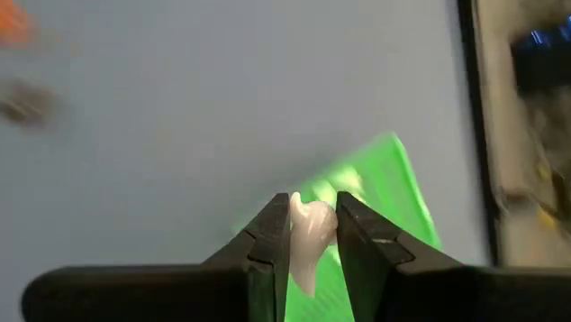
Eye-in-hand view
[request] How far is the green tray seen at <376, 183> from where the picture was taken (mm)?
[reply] 266
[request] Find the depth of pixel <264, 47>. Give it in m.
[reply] 0.245
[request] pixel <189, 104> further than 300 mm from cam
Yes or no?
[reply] No
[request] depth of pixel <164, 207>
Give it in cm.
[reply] 19.8
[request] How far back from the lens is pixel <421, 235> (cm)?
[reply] 25.9
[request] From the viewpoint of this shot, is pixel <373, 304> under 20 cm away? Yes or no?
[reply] Yes
